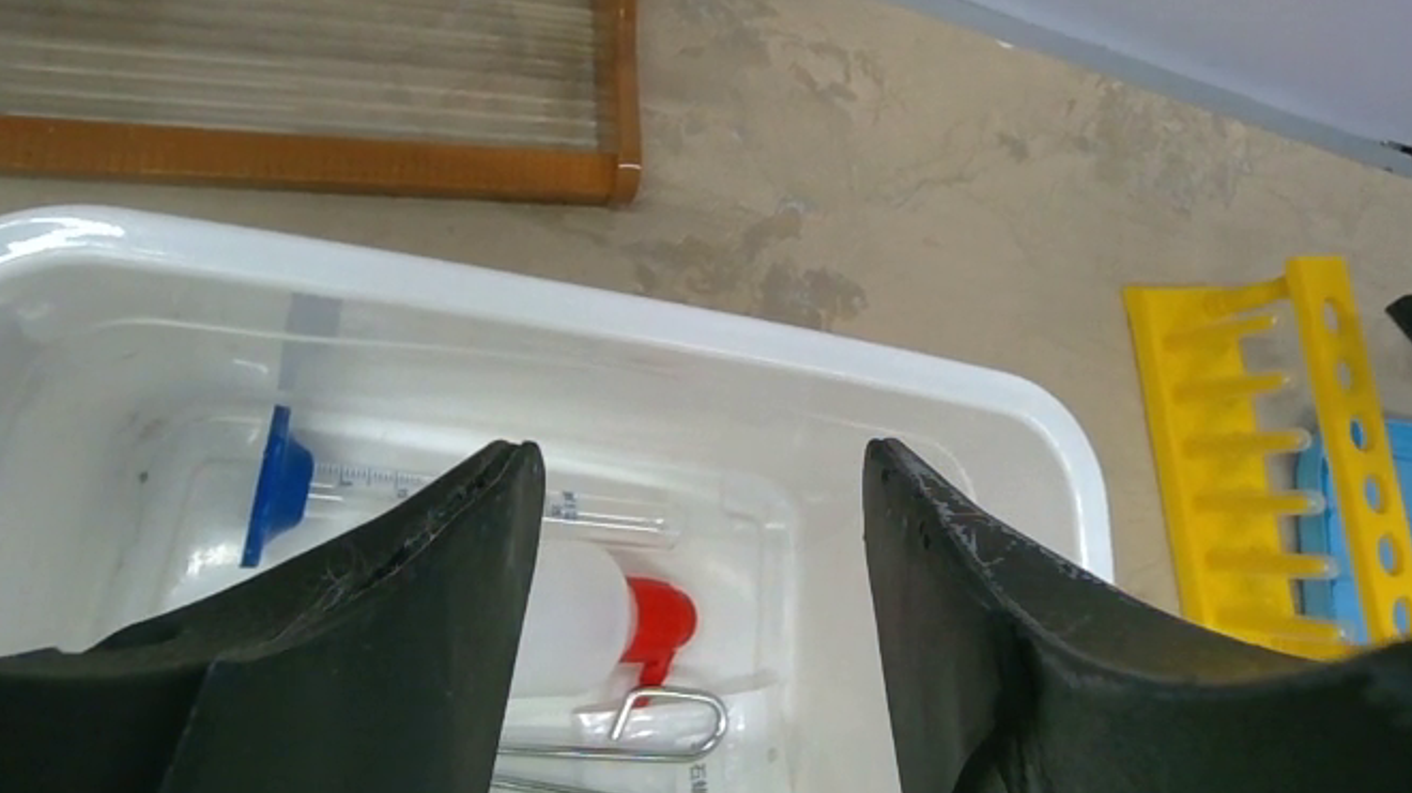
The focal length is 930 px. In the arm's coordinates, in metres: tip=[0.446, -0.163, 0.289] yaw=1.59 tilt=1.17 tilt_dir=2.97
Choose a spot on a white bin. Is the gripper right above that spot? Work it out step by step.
White bin: at (69, 360)
Where the gripper would land: (471, 529)
Offset right in the picture ≈ -0.124 m
Offset up in the picture ≈ 0.036 m
Picture right, in the arm's axes = (cos(yaw), sin(yaw)) = (cos(1.59), sin(1.59)) = (-0.019, 1.000)
Picture up, in the arm's axes = (-sin(yaw), cos(yaw)) = (-1.000, -0.019)
Move = offset right × picture right + offset up × picture up = -0.124 × (-0.019, 1.000) + 0.036 × (-1.000, -0.019) = (-0.034, -0.125) m
Target = tip + move = (0.446, -0.163) + (-0.034, -0.125) = (0.412, -0.288) m
Distance to move = √((-0.034)² + (-0.125)²) = 0.130 m
Lined up (within 0.02 m)? 0.130 ≥ 0.02, so no
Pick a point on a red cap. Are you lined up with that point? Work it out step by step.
Red cap: at (662, 603)
Where the gripper would land: (471, 529)
Offset right in the picture ≈ 0.076 m
Offset up in the picture ≈ -0.030 m
Picture right, in the arm's axes = (cos(yaw), sin(yaw)) = (cos(1.59), sin(1.59)) = (-0.019, 1.000)
Picture up, in the arm's axes = (-sin(yaw), cos(yaw)) = (-1.000, -0.019)
Move = offset right × picture right + offset up × picture up = 0.076 × (-0.019, 1.000) + (-0.030) × (-1.000, -0.019) = (0.029, 0.077) m
Target = tip + move = (0.446, -0.163) + (0.029, 0.077) = (0.475, -0.086) m
Distance to move = √(0.029² + 0.077²) = 0.082 m
Lined up (within 0.02 m)? 0.082 ≥ 0.02, so no
